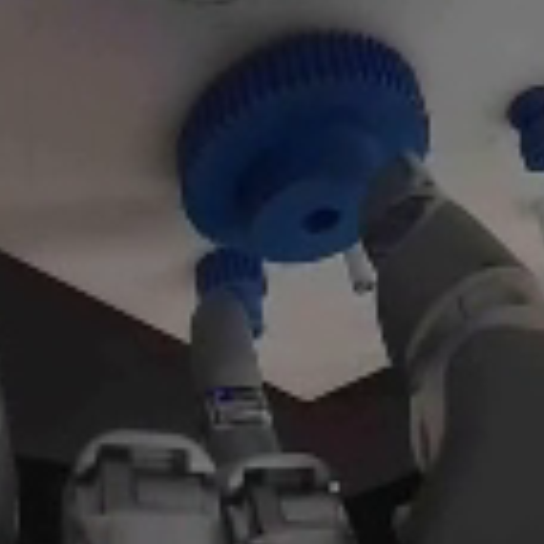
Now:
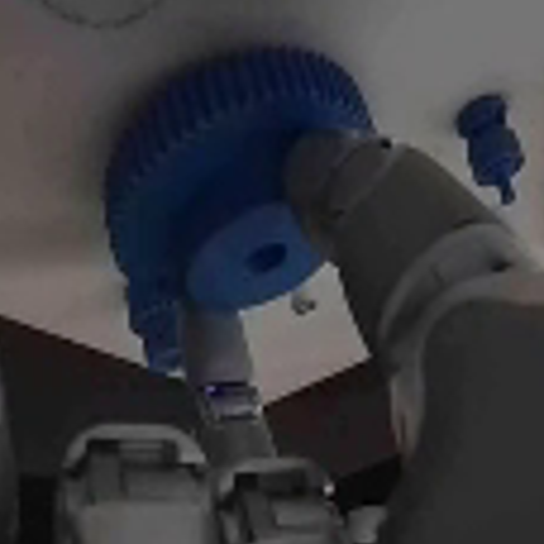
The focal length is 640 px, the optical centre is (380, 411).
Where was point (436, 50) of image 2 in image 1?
[490, 43]
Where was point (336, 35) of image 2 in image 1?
[399, 26]
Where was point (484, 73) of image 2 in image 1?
[534, 66]
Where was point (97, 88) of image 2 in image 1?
[192, 63]
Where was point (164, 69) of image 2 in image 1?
[253, 49]
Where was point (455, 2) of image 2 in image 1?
out of view
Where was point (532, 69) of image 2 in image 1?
out of view
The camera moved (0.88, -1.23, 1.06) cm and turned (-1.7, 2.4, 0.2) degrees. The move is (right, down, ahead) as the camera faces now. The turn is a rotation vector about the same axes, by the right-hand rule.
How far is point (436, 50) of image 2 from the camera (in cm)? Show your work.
Same point in image 1: (490, 43)
Lens distortion: too large to triangulate
Depth by eye: about 13.1 cm
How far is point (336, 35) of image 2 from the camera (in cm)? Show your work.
Same point in image 1: (399, 26)
Lens distortion: too large to triangulate
Depth by eye: about 11.8 cm
